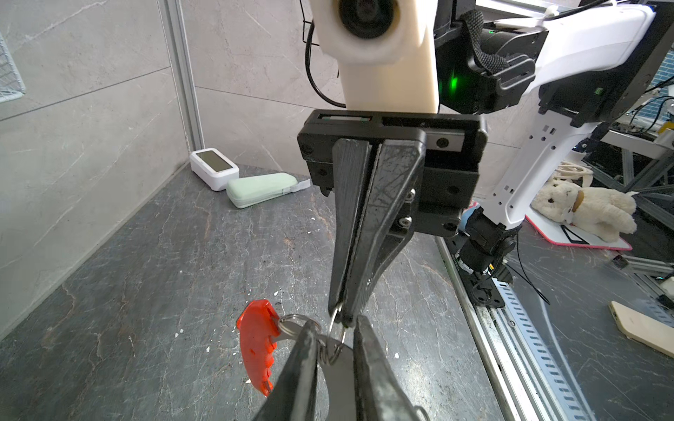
> what depth is pixel (100, 141) at
Tell me briefly.
43.8 cm or so.
> what depth is pixel (61, 378) at
Tell me briefly.
29.5 cm or so.
> what depth is pixel (482, 53) at
Tell me briefly.
18.0 cm or so.
> what depth is pixel (487, 224) at
Tell me briefly.
46.4 cm or so.
> what depth is pixel (204, 241) at
Tell me briefly.
48.5 cm or so.
> what depth is pixel (422, 384) at
Tell me briefly.
35.7 cm or so.
